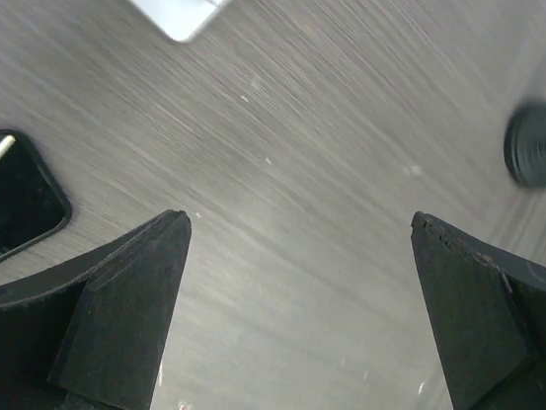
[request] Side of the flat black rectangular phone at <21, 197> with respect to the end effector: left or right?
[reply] Left.
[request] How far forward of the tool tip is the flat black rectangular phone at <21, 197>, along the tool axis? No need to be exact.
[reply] About 7 cm.
